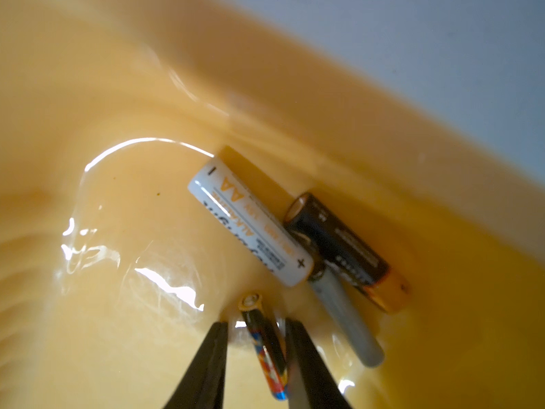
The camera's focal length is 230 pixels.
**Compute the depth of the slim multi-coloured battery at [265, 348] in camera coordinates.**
~81 millimetres

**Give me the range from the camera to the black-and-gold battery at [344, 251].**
~77 millimetres

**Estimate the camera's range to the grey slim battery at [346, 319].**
~86 millimetres

